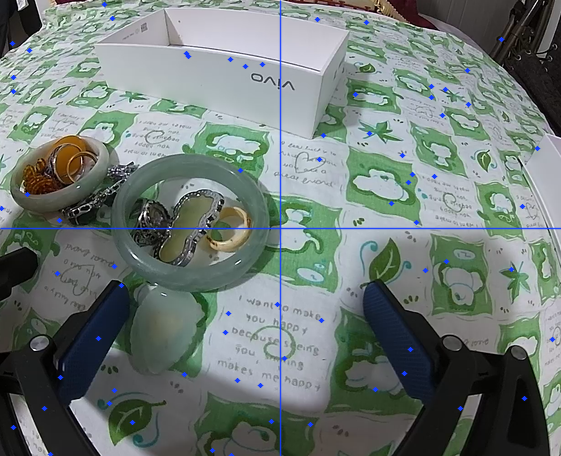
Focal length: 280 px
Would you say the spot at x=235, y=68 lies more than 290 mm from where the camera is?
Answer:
no
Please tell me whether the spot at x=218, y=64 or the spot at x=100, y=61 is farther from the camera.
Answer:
the spot at x=100, y=61
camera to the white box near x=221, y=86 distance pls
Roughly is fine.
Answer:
approx. 153 mm
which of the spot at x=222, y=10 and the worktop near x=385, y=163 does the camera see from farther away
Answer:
the spot at x=222, y=10
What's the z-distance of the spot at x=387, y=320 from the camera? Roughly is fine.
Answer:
approx. 90 mm
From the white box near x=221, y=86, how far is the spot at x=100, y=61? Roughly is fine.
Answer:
approx. 121 mm
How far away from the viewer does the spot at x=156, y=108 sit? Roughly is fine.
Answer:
approx. 171 mm
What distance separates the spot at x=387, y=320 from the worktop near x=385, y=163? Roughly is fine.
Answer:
approx. 102 mm
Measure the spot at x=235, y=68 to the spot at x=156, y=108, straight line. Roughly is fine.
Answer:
approx. 71 mm
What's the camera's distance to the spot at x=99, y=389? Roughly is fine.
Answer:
approx. 80 mm
